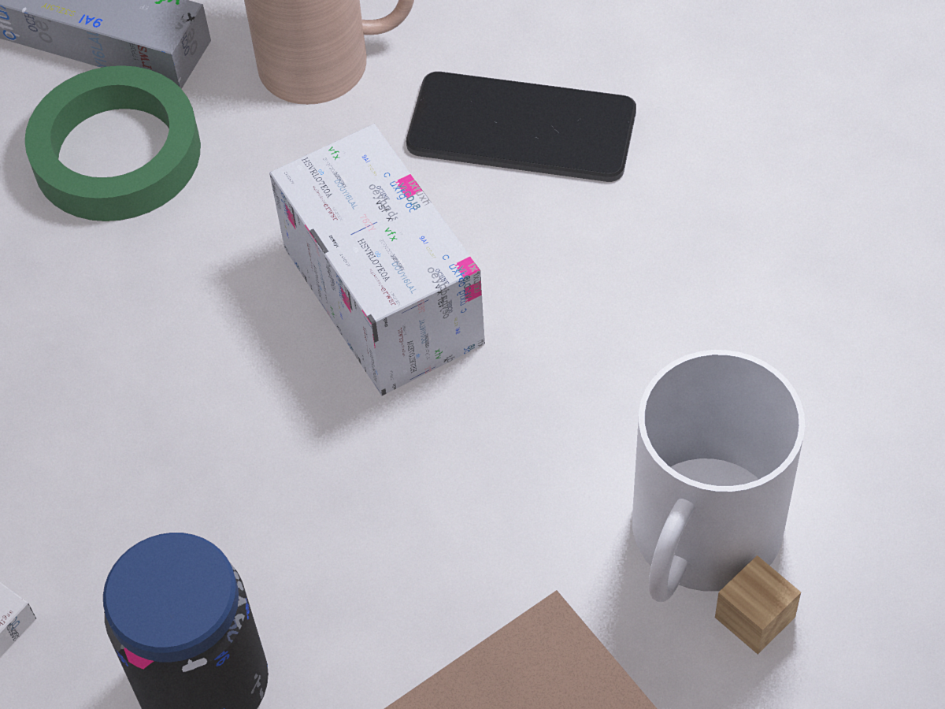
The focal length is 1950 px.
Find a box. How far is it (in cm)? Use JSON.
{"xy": [379, 258], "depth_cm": 111.4}
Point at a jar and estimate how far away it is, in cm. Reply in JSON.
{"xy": [184, 626], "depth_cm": 95.3}
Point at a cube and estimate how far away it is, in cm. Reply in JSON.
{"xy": [757, 604], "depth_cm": 103.8}
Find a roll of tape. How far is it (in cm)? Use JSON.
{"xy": [127, 187], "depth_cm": 121.8}
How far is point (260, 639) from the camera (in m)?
1.05
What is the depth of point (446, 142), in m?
1.25
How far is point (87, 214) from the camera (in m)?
1.23
